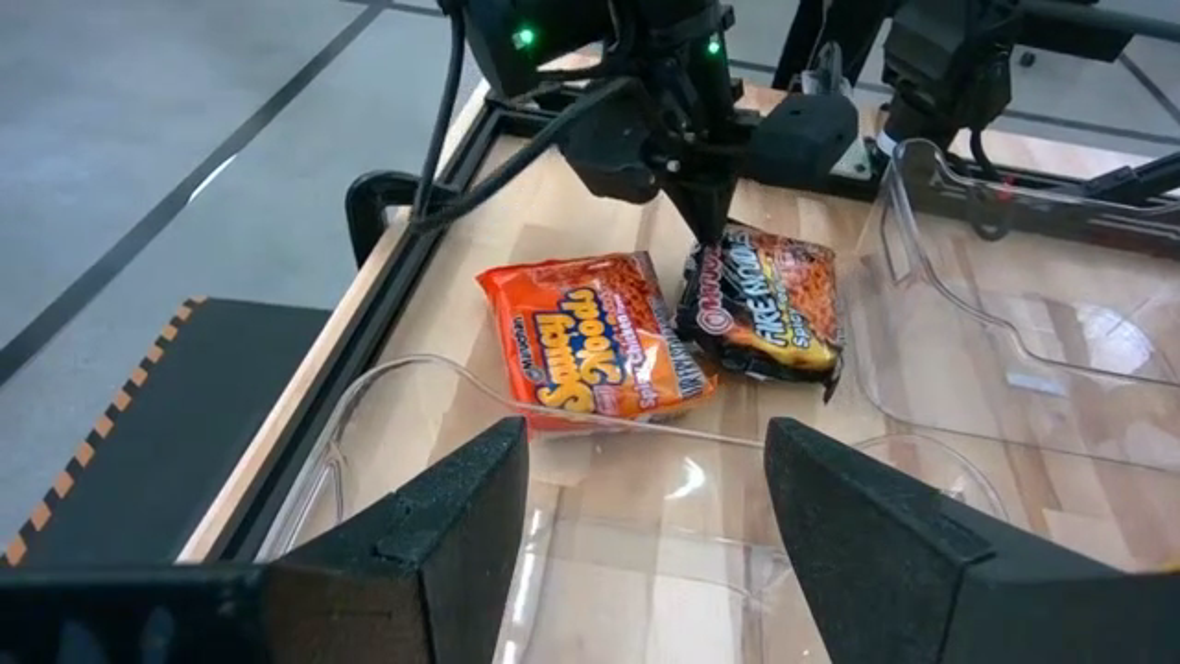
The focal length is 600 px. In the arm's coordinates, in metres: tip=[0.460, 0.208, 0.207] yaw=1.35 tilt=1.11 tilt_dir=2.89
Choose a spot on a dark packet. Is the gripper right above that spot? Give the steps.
Dark packet: pixel (766, 303)
Going straight down, the gripper lands: below the image
Error right in the image ≈ 0.101 m
Error up in the image ≈ 0.202 m
Image right, in the arm's axes = (cos(yaw), sin(yaw)) = (cos(1.35), sin(1.35)) = (0.219, 0.976)
Image up, in the arm's axes = (-sin(yaw), cos(yaw)) = (-0.976, 0.219)
Move = error right × image right + error up × image up = 0.101 × (0.219, 0.976) + 0.202 × (-0.976, 0.219) = (-0.175, 0.143) m
New position = tip + move = (0.460, 0.208) + (-0.175, 0.143) = (0.285, 0.351) m
Length of the move = √((-0.175)² + 0.143²) = 0.226 m
Lined up (within 0.02 m)? 0.226 ≥ 0.02, so no
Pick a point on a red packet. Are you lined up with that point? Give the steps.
Red packet: pixel (590, 342)
Going straight down, the gripper lands: below the image
Error right in the image ≈ -0.004 m
Error up in the image ≈ 0.175 m
Image right, in the arm's axes = (cos(yaw), sin(yaw)) = (cos(1.35), sin(1.35)) = (0.219, 0.976)
Image up, in the arm's axes = (-sin(yaw), cos(yaw)) = (-0.976, 0.219)
Move = error right × image right + error up × image up = -0.004 × (0.219, 0.976) + 0.175 × (-0.976, 0.219) = (-0.172, 0.034) m
New position = tip + move = (0.460, 0.208) + (-0.172, 0.034) = (0.288, 0.242) m
Length of the move = √((-0.172)² + 0.034²) = 0.175 m
Lined up (within 0.02 m)? 0.175 ≥ 0.02, so no
